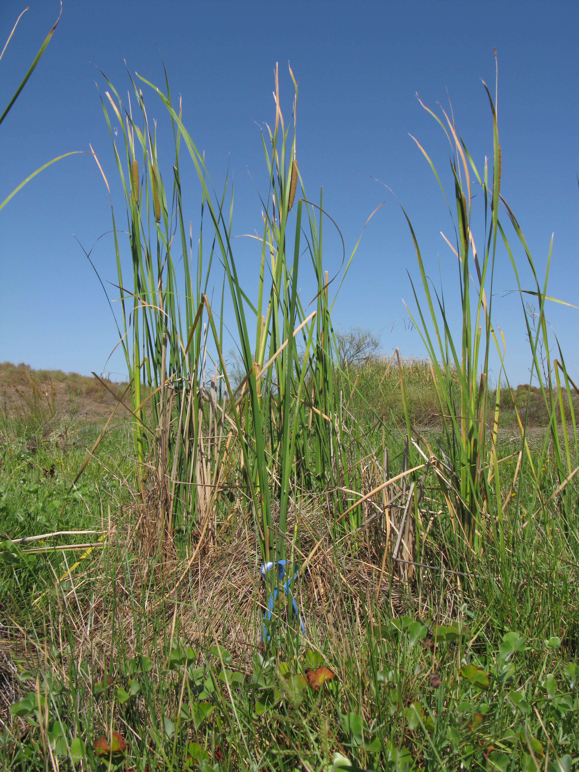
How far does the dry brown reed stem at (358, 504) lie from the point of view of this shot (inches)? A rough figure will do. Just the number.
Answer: 61
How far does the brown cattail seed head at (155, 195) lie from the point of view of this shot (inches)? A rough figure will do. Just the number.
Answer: 62
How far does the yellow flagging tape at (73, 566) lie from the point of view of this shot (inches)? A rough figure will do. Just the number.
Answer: 62
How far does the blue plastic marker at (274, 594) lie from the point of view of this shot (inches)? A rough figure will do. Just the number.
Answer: 52
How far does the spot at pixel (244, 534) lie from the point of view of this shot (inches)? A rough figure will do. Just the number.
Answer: 62
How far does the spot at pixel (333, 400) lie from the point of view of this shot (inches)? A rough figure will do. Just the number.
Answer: 68
